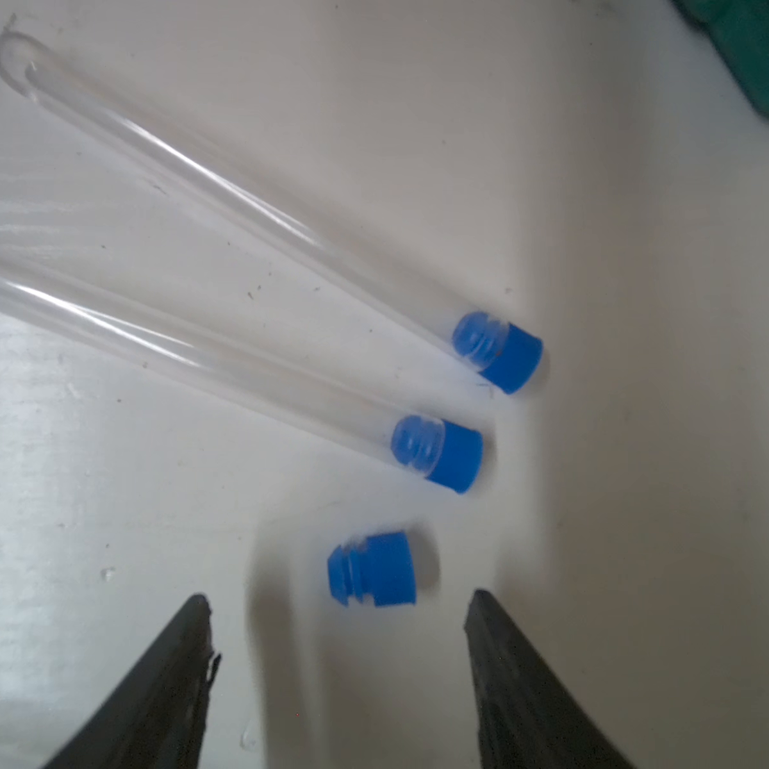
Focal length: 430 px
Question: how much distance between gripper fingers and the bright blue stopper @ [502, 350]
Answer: about 76 mm

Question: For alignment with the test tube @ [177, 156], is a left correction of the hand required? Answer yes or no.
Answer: yes

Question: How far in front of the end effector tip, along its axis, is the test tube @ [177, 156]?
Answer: about 73 mm

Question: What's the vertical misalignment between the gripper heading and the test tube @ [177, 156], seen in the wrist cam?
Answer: up: 85 mm

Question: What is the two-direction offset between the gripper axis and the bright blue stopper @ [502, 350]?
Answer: right: 45 mm, up: 42 mm

